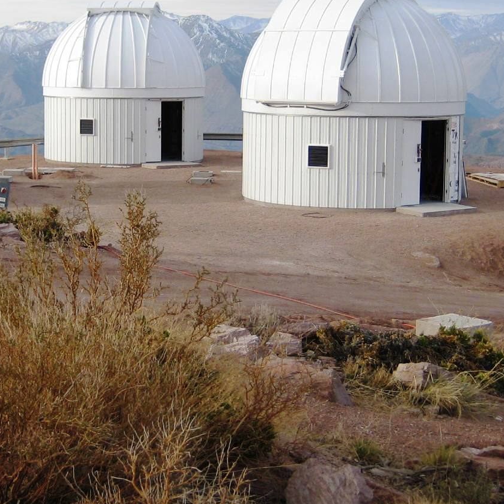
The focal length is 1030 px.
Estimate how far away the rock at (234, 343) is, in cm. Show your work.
Opposite edges: (208, 338), (261, 343)
Real span ≈ 38.6 cm
Apparent span = √((261 - 208)² + (343 - 338)²) = 53 px
Depth = focal length × real span / apparent span = 1030 × 38.6 / 53 = 750.2 cm
